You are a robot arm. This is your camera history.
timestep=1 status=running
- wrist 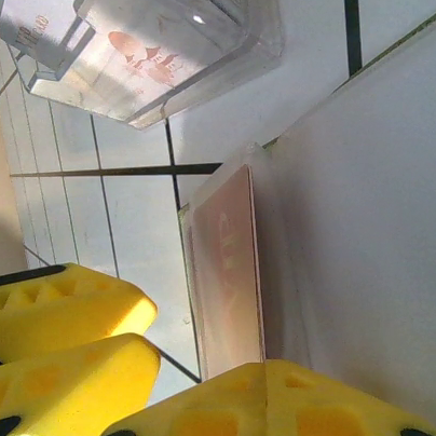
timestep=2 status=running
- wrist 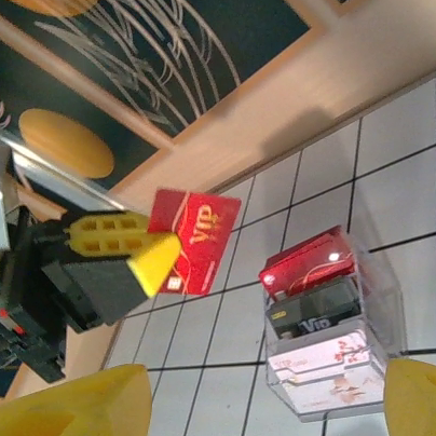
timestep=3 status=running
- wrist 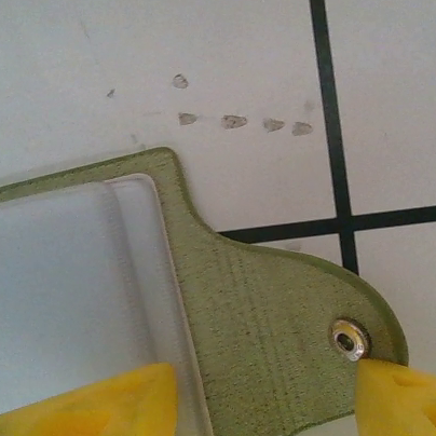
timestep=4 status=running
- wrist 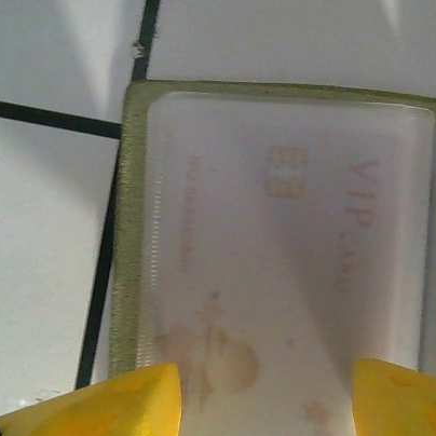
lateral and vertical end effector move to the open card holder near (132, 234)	Left by 33mm; up by 23mm.
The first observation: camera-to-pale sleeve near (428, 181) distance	87mm.
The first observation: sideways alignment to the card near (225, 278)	Left by 12mm.
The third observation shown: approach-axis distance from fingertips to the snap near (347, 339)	13mm.
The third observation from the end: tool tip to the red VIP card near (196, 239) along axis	173mm.
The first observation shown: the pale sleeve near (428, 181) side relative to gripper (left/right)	Right.
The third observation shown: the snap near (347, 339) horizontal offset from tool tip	Right by 21mm.
